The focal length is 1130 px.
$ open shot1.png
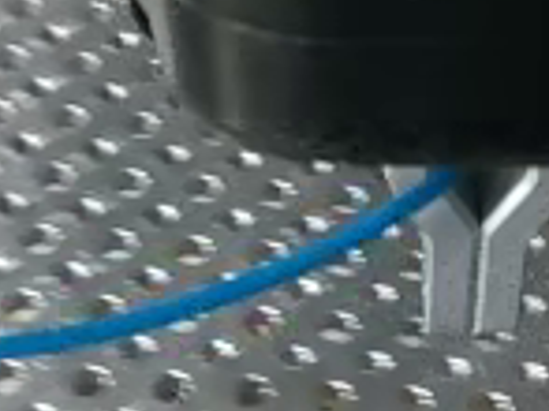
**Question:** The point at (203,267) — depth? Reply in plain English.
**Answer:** Close to 0.30 m.

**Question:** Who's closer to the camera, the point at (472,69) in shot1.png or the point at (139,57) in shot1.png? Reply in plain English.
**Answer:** That's the point at (472,69) in shot1.png.

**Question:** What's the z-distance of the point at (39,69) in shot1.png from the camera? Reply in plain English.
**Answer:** It's roughly 0.34 m from the lens.

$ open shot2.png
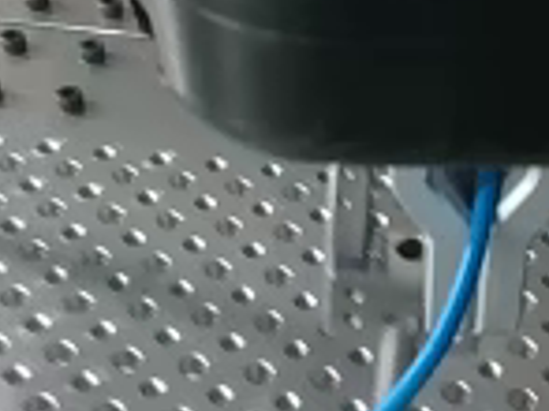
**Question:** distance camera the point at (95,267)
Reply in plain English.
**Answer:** Its depth is about 0.37 m.

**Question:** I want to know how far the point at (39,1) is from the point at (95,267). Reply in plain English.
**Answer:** Somewhere around 0.15 m.

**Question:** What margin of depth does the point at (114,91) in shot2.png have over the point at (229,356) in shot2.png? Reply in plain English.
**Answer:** Something like 0.09 m.

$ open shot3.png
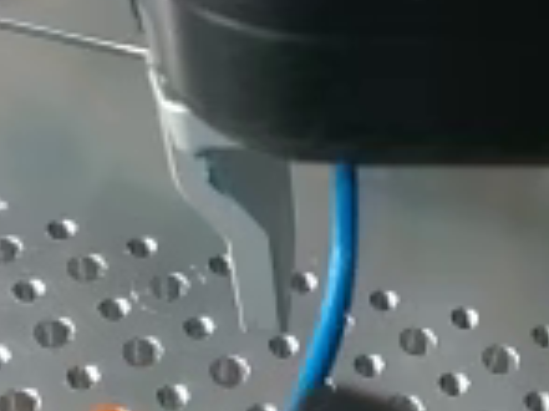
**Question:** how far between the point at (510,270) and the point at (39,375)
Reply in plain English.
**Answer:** Roughly 0.11 m in a straight line.

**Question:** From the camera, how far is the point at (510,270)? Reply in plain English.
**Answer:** About 0.28 m from the camera.

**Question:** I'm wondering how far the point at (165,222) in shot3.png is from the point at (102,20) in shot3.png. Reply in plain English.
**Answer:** Around 0.08 m, point to point.

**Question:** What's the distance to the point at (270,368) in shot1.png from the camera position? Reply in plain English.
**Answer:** It's roughly 0.28 m from the lens.

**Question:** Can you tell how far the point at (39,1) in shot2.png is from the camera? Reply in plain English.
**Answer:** I'd say 0.47 m.

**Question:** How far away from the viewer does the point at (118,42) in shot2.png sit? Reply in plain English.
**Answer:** Around 0.46 m.

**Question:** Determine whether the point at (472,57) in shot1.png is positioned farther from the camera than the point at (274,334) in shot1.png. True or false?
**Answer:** False

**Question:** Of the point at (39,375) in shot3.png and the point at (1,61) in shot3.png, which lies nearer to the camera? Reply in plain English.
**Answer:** That's the point at (39,375) in shot3.png.

